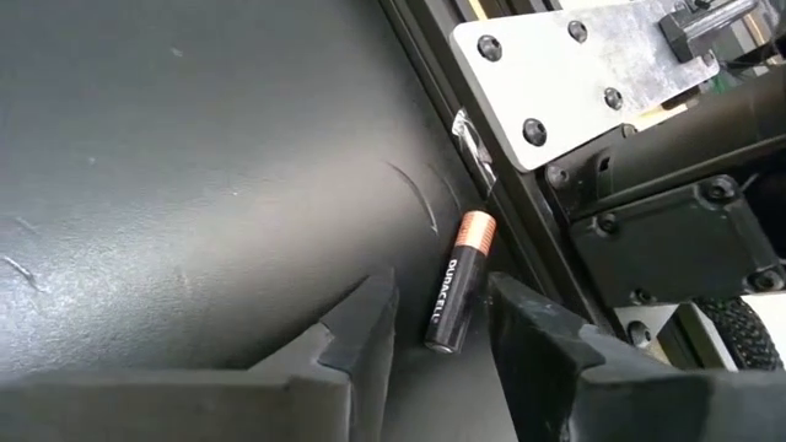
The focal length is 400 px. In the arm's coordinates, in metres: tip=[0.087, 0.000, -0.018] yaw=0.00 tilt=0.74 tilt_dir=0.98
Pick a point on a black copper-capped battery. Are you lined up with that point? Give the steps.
Black copper-capped battery: at (455, 281)
Going straight down, the gripper lands at: (433, 290)
Gap right in the image ≈ 0.004 m
Gap up in the image ≈ 0.002 m
Image right, in the arm's axes = (cos(yaw), sin(yaw)) = (cos(0.00), sin(0.00)) = (1.000, 0.000)
Image up, in the arm's axes = (-sin(yaw), cos(yaw)) = (0.000, 1.000)
Move = gap right × image right + gap up × image up = 0.004 × (1.000, 0.000) + 0.002 × (0.000, 1.000) = (0.004, 0.002) m
Goal = tip + move = (0.087, 0.000) + (0.004, 0.002) = (0.091, 0.002) m
Distance to move = √(0.004² + 0.002²) = 0.004 m
Lined up (within 0.02 m)? 0.004 < 0.02, so yes
